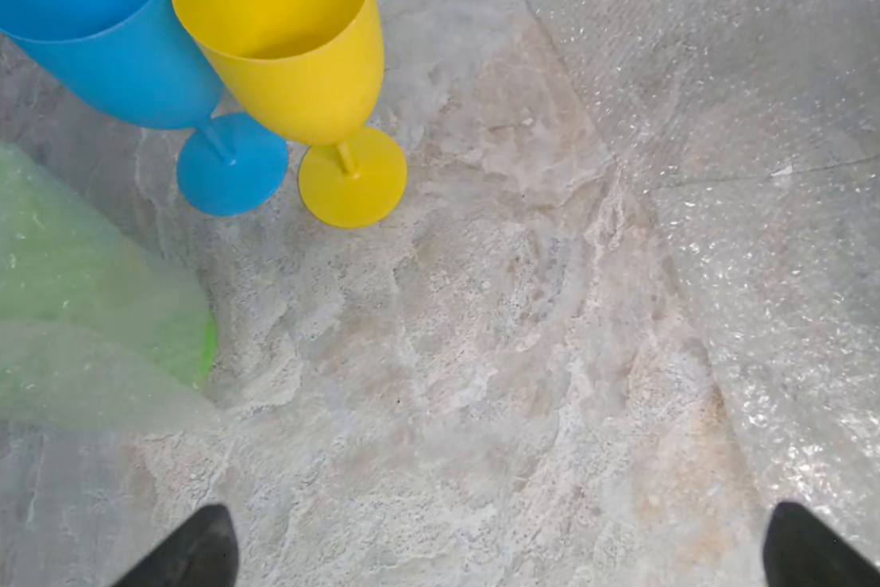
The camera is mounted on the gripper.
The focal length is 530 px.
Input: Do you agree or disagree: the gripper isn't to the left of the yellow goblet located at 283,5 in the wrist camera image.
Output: Agree
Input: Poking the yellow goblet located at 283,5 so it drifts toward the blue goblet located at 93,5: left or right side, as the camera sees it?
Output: Right
